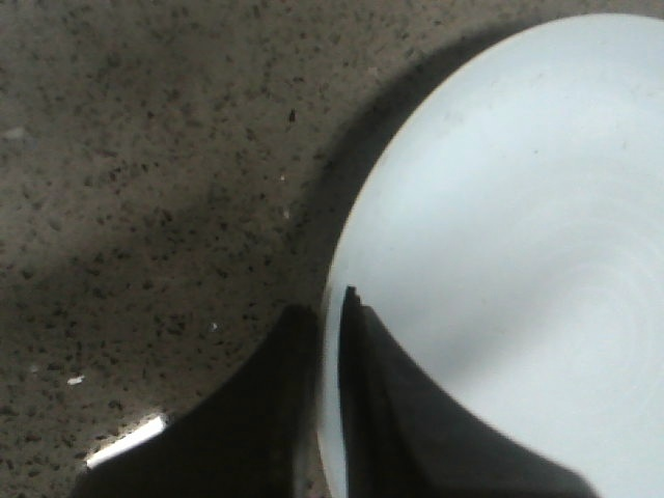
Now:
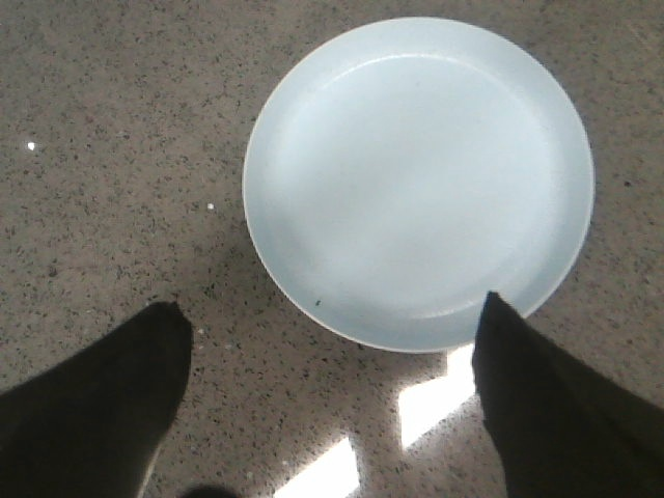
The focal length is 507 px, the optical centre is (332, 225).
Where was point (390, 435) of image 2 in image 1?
out of view
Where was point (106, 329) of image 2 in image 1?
out of view
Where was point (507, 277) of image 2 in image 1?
out of view
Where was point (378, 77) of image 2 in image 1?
[558, 126]
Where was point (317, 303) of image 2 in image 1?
out of view
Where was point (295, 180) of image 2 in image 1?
[388, 298]
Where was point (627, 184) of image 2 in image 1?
out of view
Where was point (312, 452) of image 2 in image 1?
out of view
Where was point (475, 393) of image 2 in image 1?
out of view
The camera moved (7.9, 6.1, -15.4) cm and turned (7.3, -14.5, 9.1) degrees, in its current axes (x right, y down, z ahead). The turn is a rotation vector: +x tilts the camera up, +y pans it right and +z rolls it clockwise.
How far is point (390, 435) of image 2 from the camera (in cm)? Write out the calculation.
In image 1: out of view, so can't triangulate
Depth by eye ≈ 27.0 cm
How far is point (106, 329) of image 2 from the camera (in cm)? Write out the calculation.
In image 1: out of view, so can't triangulate
Depth by eye ≈ 28.8 cm
